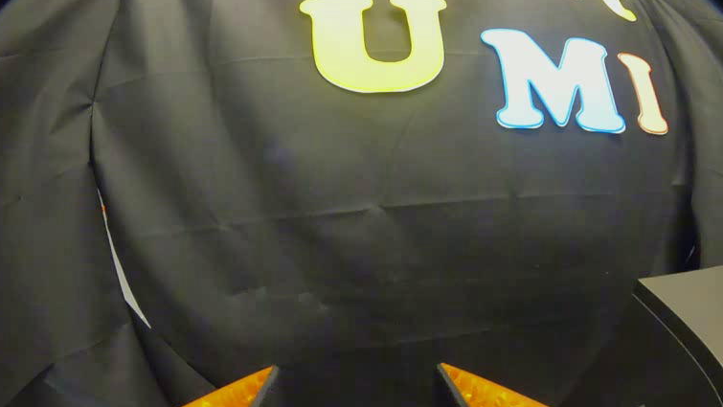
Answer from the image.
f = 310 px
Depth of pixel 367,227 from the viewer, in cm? The depth is 63.6 cm.
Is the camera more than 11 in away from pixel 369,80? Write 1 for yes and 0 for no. 1
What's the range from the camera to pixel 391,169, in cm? 62.8 cm or so.
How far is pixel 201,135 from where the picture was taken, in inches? About 21.2 in.
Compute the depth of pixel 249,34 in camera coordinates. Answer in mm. 534 mm.
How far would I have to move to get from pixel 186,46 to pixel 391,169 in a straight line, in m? It's about 0.536 m.
